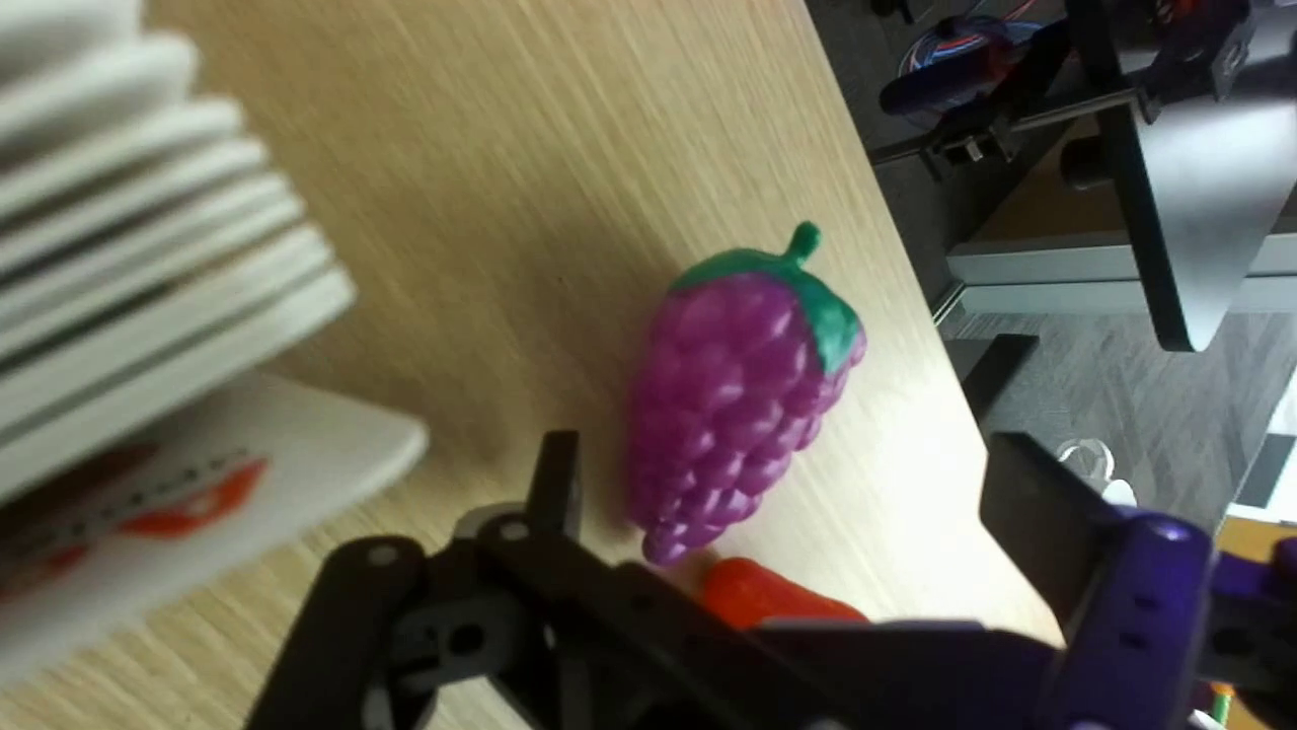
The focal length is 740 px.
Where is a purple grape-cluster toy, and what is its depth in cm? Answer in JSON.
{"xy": [758, 336], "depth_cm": 15.4}
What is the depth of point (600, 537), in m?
0.183
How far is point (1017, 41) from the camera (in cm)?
42.4
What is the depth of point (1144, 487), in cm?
223.2
